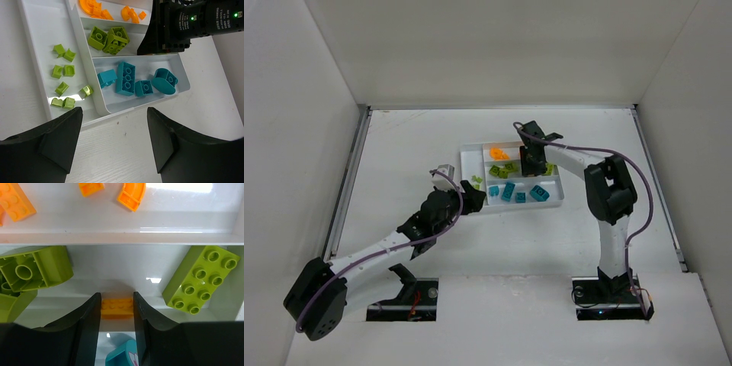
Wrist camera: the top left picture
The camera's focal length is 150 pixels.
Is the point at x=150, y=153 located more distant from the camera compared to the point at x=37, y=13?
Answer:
Yep.
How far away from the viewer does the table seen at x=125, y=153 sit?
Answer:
282 millimeters.
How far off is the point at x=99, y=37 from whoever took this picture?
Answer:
295 millimeters.
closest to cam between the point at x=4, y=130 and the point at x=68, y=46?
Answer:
The point at x=4, y=130.
